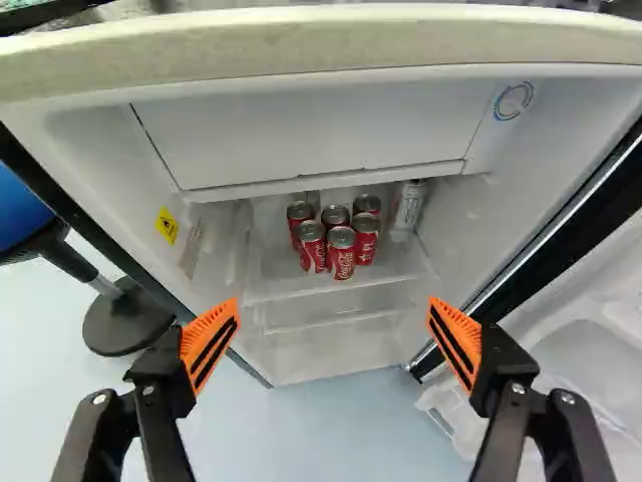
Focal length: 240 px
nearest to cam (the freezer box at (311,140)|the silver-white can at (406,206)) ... freezer box
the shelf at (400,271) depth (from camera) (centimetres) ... 49.1
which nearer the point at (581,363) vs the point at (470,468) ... point at (581,363)
